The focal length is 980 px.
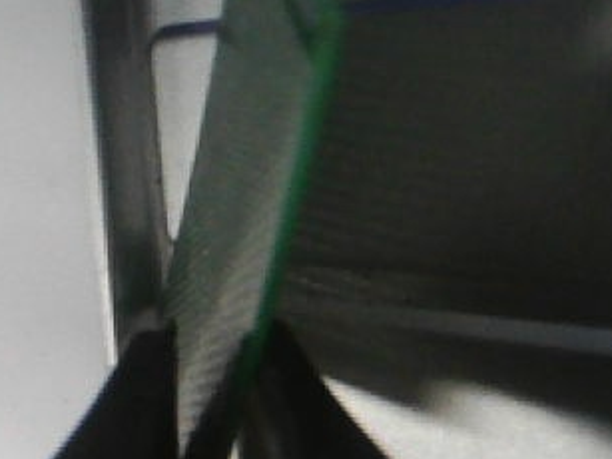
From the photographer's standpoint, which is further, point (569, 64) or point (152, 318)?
point (152, 318)

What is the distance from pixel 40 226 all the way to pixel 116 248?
3.1 cm

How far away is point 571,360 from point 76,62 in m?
0.09

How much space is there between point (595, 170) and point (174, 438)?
60 millimetres

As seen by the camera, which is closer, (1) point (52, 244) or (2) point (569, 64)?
(2) point (569, 64)

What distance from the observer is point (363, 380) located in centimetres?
15.0

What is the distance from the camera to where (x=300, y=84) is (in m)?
0.10

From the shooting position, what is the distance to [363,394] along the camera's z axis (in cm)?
15.1

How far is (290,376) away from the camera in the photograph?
0.331 feet

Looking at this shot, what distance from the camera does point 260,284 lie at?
10.0cm

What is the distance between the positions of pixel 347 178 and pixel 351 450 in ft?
0.21

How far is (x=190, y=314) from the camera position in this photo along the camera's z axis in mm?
134

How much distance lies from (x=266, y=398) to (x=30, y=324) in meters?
0.11

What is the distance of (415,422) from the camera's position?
14.7 centimetres

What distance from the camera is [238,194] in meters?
0.12

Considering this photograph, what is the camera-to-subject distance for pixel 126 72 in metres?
0.17

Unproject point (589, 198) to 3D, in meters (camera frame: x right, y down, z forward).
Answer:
(0.035, -0.004, 0.127)

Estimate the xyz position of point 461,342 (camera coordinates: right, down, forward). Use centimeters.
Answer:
(2.1, 1.5, 14.0)

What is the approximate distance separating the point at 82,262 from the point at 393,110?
77 millimetres

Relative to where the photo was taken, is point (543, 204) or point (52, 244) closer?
point (543, 204)

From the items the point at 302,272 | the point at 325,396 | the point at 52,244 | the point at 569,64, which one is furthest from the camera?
the point at 52,244

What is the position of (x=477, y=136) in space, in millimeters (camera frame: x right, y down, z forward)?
(22, -12, 132)

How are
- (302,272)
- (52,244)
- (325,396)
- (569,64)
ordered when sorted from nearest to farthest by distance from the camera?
(325,396) < (569,64) < (302,272) < (52,244)
